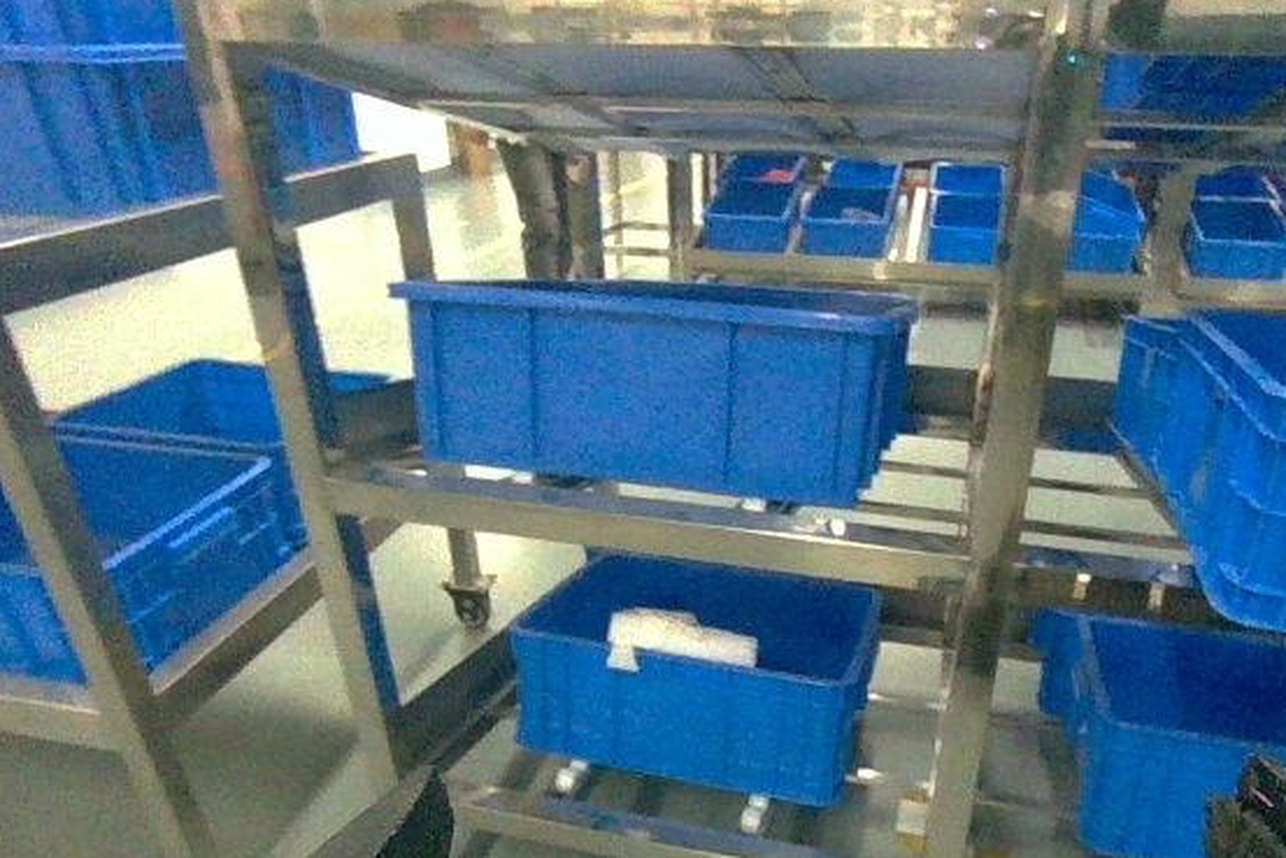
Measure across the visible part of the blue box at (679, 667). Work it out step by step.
Real span ≈ 42.7 cm
Edges: (513, 637), (865, 701)
Span in pixels = sqrt((865 - 513)^2 + (701 - 637)^2) = 358 px
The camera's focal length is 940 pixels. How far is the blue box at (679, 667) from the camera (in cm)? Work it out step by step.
Distance = focal length * real span / span in pixels = 940 * 42.7 / 358 = 112.1 cm
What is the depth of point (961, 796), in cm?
92.0
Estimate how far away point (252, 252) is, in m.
0.82
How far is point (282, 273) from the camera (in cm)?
83.6
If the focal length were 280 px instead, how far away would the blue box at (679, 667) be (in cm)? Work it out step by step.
Distance = focal length * real span / span in pixels = 280 * 42.7 / 358 = 33.4 cm
